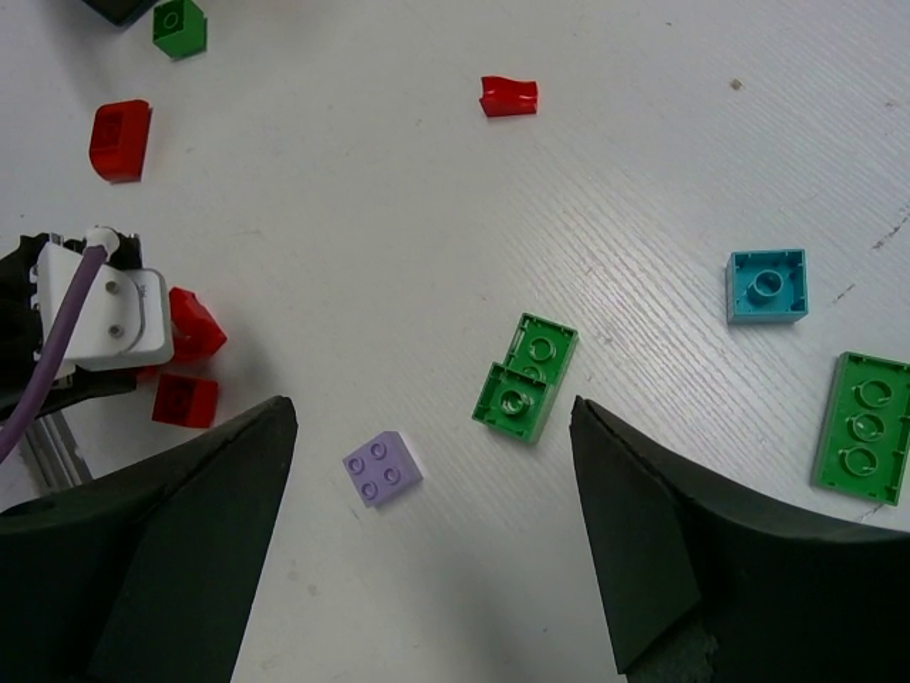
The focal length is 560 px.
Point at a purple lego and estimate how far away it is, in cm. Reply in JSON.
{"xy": [383, 468], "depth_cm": 30.9}
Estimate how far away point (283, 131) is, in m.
0.396
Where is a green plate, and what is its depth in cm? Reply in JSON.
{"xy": [862, 427], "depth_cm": 25.4}
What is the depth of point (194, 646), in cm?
9.3
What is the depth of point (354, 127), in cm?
37.7
